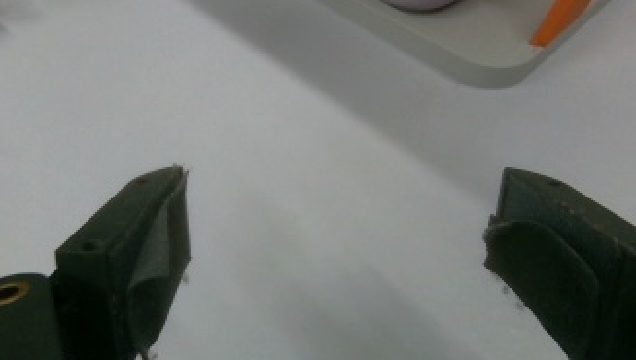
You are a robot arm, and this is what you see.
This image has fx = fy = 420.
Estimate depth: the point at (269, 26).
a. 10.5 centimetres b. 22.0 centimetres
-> b
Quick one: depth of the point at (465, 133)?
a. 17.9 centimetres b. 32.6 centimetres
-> a
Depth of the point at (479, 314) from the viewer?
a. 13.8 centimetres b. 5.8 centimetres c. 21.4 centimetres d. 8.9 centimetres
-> a
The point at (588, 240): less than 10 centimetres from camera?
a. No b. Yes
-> b
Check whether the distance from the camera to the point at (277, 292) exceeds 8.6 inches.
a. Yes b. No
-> b
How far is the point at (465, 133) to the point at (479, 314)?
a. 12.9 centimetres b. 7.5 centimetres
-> b
